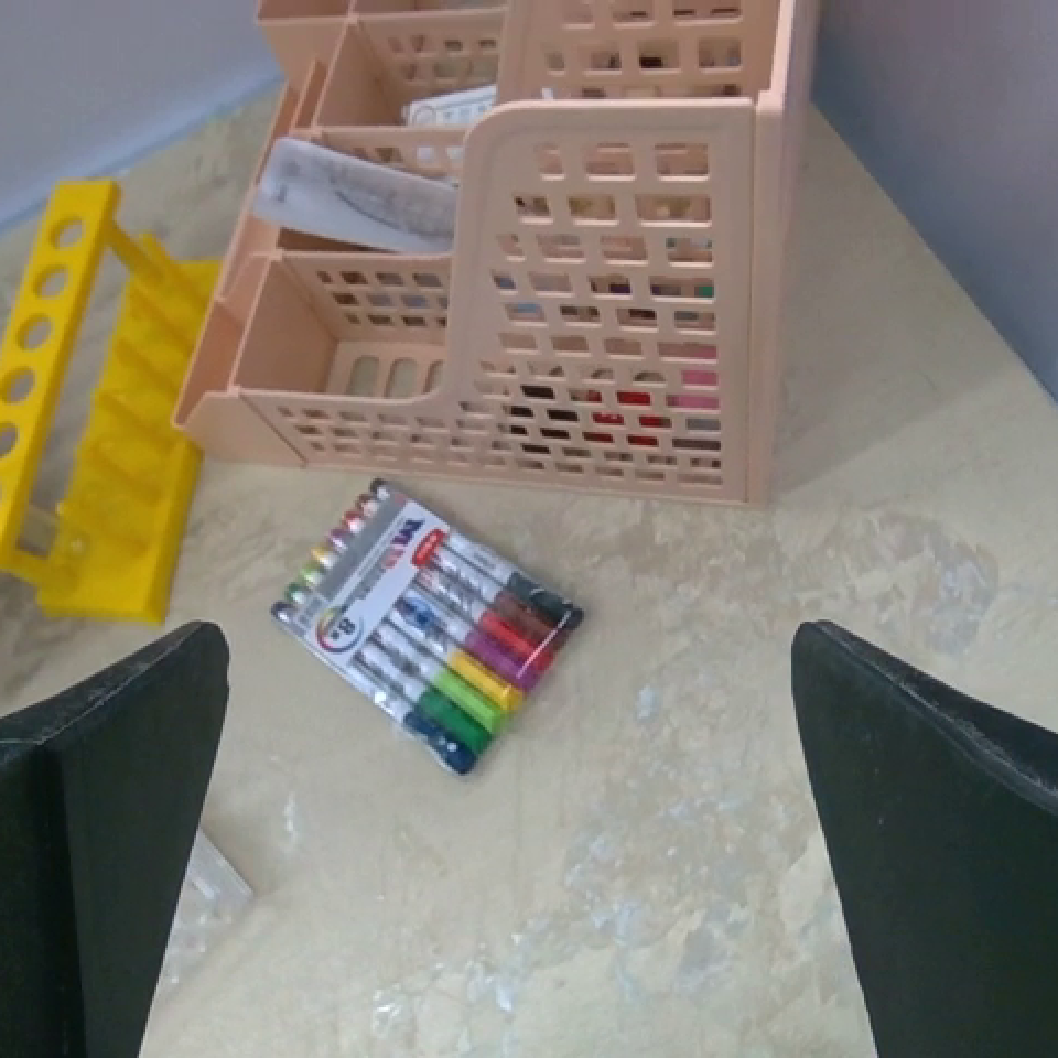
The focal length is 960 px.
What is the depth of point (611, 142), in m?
0.259
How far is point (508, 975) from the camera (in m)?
0.437
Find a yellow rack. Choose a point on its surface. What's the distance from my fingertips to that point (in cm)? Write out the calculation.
Where the fingertips would meet: pixel (507, 642), depth ~ 15.0 cm
Yellow rack: pixel (100, 574), depth ~ 53.8 cm
Forward = object depth - fingertip depth = 53.8 - 15.0 = 38.8 cm
Right of the fingertips ~ -23.4 cm
Down from the fingertips ~ 0.1 cm
Distance = sqrt(forward**2 + right**2 + down**2) = sqrt(38.8**2 + (-23.4)**2 + 0.1**2) = 45.3 cm
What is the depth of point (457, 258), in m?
0.325
